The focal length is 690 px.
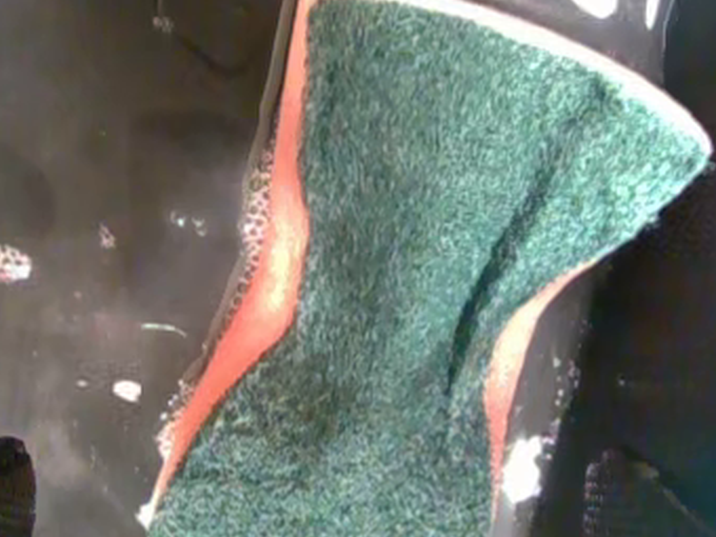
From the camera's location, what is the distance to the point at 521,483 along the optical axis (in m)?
0.133

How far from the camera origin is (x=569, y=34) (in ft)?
0.333

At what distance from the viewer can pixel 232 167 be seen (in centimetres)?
10.8

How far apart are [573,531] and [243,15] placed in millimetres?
103

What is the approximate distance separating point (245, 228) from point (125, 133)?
0.080 ft

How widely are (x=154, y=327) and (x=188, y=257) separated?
0.59 inches

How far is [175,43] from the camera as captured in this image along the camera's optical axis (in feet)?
0.330

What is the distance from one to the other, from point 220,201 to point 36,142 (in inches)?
1.22

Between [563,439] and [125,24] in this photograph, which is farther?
[563,439]

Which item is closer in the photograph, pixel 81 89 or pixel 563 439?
pixel 81 89

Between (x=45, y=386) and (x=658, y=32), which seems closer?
(x=658, y=32)

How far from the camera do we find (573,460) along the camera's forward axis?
124mm

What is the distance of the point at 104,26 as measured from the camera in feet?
0.326

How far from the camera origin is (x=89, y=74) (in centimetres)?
10.2

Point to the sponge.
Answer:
(436, 293)

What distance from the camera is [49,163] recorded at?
0.107 meters

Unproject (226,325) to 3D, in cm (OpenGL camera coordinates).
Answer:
(-2.3, -1.0, -11.6)

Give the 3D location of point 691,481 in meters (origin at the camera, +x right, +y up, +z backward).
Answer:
(0.045, -0.029, -0.097)
